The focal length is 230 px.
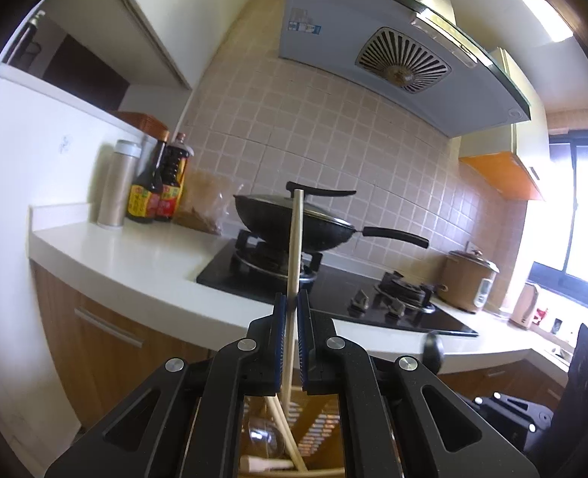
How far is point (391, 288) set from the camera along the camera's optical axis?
0.650 meters

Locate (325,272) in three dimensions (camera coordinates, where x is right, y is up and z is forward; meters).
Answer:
(0.097, -0.101, 0.700)

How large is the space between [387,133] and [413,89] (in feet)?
0.781

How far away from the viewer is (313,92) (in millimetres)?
784

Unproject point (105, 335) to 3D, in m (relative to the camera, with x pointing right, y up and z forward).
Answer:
(-0.301, -0.154, 0.255)

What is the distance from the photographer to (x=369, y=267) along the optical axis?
2.952 feet

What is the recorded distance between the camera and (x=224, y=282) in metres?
0.371

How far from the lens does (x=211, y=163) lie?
783mm

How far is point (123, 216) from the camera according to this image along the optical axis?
433 mm

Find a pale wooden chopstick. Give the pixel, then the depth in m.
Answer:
(294, 256), 0.147 m

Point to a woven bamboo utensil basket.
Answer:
(315, 437)

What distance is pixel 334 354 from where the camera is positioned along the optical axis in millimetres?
75

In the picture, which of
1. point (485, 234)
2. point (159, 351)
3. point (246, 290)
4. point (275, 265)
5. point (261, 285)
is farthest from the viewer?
point (485, 234)

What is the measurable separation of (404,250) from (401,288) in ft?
1.183

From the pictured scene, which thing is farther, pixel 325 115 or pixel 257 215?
pixel 325 115

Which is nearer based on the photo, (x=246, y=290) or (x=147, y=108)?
(x=246, y=290)

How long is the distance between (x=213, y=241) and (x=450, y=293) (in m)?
0.953

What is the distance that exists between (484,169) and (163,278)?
1.355m

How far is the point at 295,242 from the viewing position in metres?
0.150
